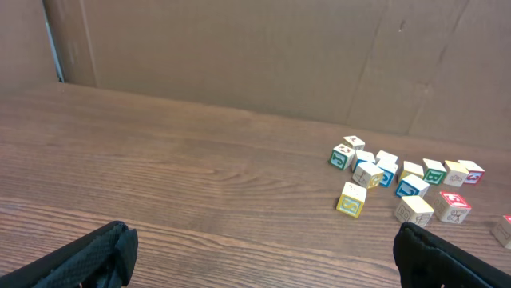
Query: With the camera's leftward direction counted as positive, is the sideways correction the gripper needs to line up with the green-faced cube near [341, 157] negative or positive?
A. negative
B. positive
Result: A
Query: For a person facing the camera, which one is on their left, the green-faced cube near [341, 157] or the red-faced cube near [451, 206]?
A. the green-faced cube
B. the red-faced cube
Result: B
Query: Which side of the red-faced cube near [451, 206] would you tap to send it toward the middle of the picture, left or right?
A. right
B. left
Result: A
